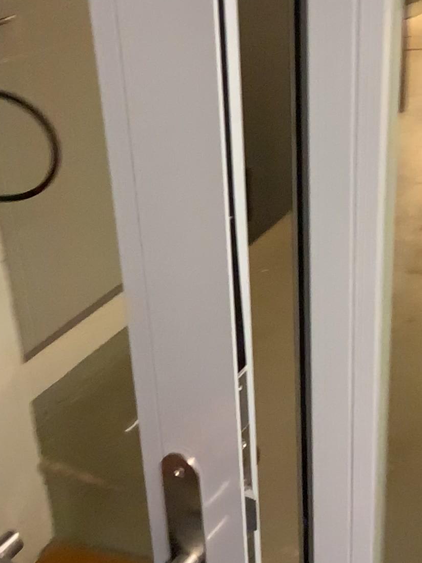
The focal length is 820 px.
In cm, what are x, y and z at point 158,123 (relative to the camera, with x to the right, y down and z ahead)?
(-3, -10, 51)

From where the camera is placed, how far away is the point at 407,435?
2.70m

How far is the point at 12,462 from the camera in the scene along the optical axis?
7.09 feet

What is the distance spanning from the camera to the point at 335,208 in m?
0.64

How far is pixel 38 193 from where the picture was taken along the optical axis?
107 inches

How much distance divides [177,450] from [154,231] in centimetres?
18

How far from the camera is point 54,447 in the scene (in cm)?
294

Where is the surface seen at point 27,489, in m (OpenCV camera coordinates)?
(-0.48, 0.54, 2.23)

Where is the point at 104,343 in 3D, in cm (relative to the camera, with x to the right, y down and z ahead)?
(-40, 23, 314)

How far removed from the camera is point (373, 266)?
25.5 inches

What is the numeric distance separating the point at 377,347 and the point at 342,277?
7cm

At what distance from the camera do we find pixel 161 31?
1.58 ft

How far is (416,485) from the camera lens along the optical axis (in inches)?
102

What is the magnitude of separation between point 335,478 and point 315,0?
0.42 meters

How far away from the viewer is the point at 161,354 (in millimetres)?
606

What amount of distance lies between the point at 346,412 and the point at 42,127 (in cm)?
213
